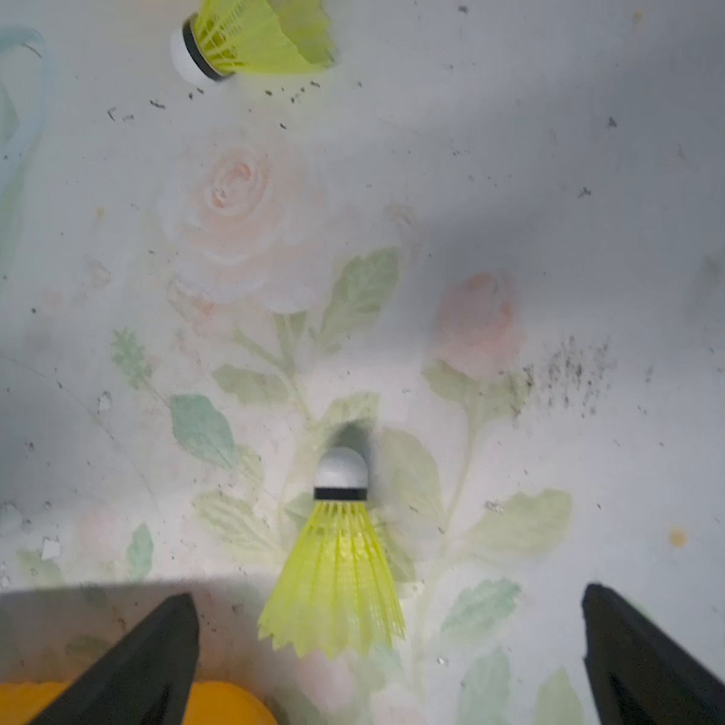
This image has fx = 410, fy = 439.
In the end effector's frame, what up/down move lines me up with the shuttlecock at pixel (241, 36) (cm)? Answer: Move the gripper 13.5 cm up.
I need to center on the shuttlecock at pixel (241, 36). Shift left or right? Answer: Pretty sure it's left.
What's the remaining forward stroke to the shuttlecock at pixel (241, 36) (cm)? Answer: Around 17.4 cm to go.
